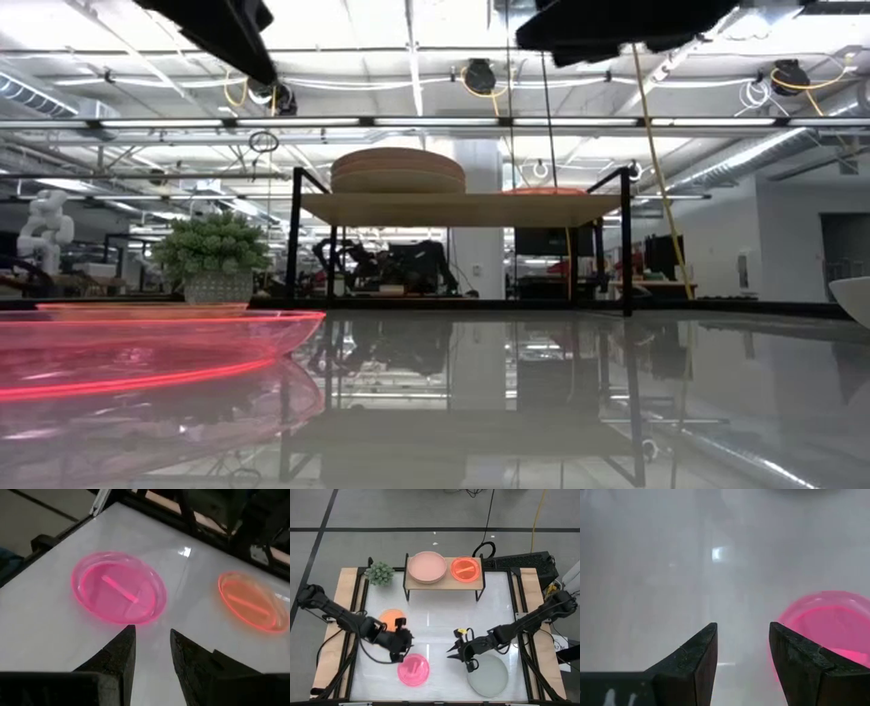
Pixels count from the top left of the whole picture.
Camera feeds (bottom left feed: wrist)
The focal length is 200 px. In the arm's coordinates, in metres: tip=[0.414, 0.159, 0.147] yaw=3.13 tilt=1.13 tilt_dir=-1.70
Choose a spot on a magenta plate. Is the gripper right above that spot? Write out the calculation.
Magenta plate: pixel (118, 597)
Where the gripper would land: (110, 702)
Gap right in the image ≈ -0.001 m
Gap up in the image ≈ 0.150 m
Image right, in the arm's axes = (cos(yaw), sin(yaw)) = (cos(3.13), sin(3.13)) = (-1.000, 0.012)
Image up, in the arm's axes = (-sin(yaw), cos(yaw)) = (-0.012, -1.000)
Move = gap right * image right + gap up * image up = -0.001 * (-1.000, 0.012) + 0.150 * (-0.012, -1.000) = (-0.001, -0.150) m
Goal = tip + move = (0.414, 0.159) + (-0.001, -0.150) = (0.413, 0.009) m
Distance to move = sqrt((-0.001)^2 + (-0.150)^2) = 0.150 m
Lined up (within 0.02 m)? 0.150 >= 0.02, so no
